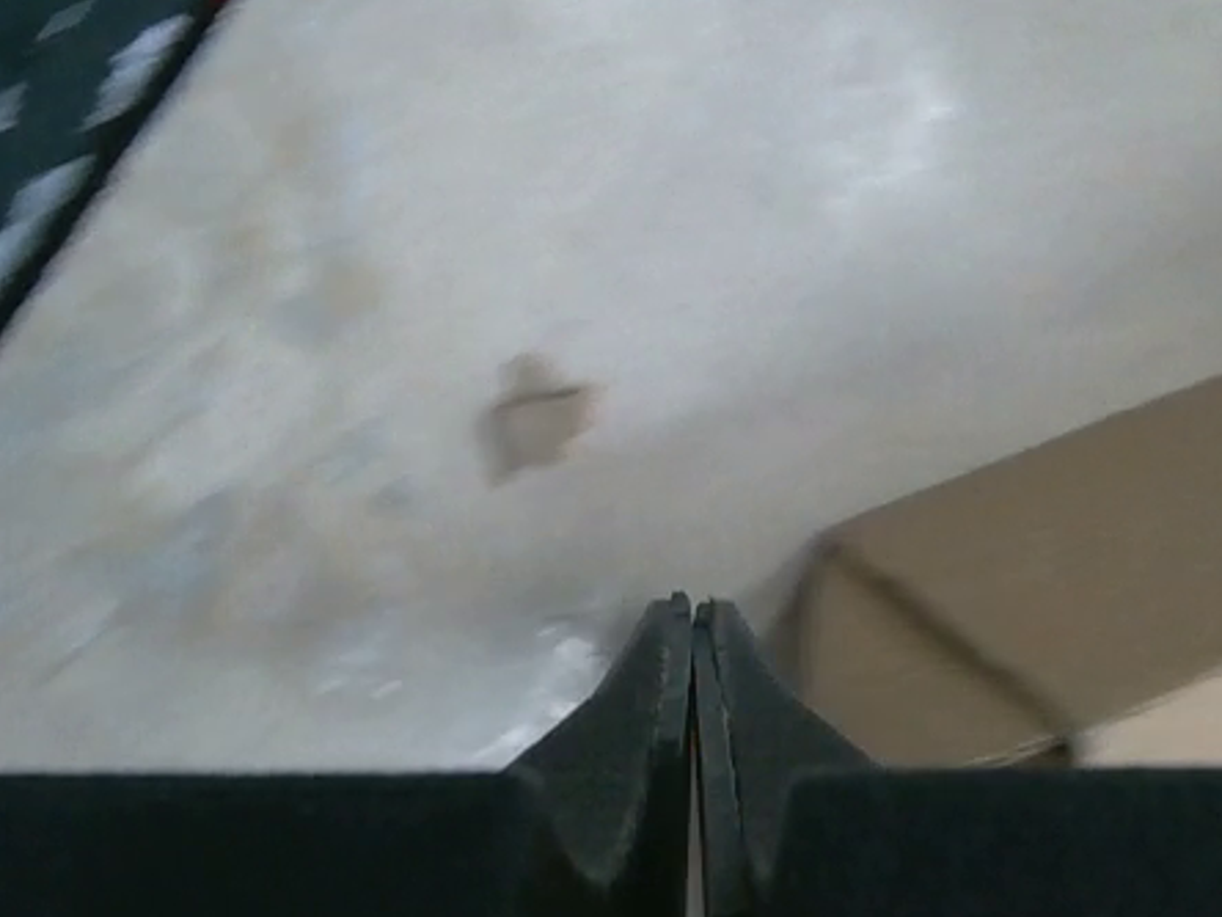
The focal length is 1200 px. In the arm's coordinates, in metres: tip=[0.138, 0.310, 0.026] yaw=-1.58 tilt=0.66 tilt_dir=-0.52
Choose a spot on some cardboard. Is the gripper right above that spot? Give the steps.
Cardboard: at (1025, 601)
Going straight down, the gripper lands at: (650, 539)
Error right in the image ≈ 0.035 m
Error up in the image ≈ 0.001 m
Image right, in the arm's axes = (cos(yaw), sin(yaw)) = (cos(-1.58), sin(-1.58)) = (-0.009, -1.000)
Image up, in the arm's axes = (-sin(yaw), cos(yaw)) = (1.000, -0.009)
Move = error right * image right + error up * image up = 0.035 * (-0.009, -1.000) + 0.001 * (1.000, -0.009) = (0.001, -0.035) m
Goal = tip + move = (0.138, 0.310) + (0.001, -0.035) = (0.139, 0.275) m
Distance to move = sqrt(0.001^2 + (-0.035)^2) = 0.035 m
Lined up (within 0.02 m)? 0.035 >= 0.02, so no
